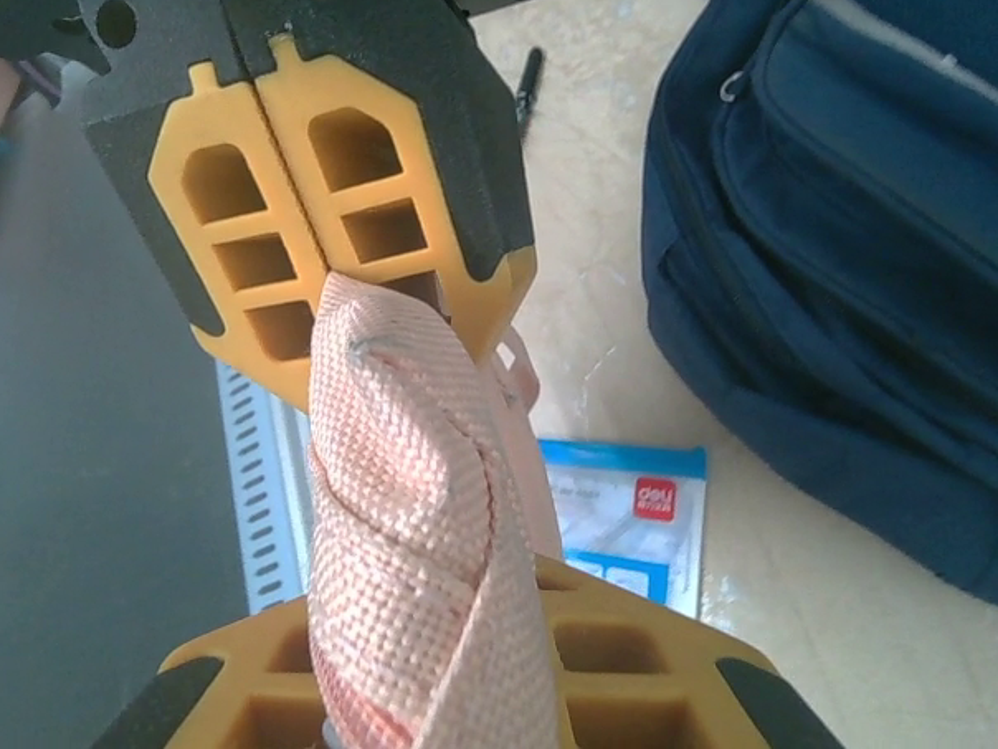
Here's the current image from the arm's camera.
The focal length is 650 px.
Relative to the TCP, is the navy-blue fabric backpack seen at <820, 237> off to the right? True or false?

True.

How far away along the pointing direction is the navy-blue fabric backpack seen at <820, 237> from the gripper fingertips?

16.9 centimetres.

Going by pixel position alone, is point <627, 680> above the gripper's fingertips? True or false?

False.

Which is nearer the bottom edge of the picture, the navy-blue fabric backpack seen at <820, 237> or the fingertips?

The fingertips.

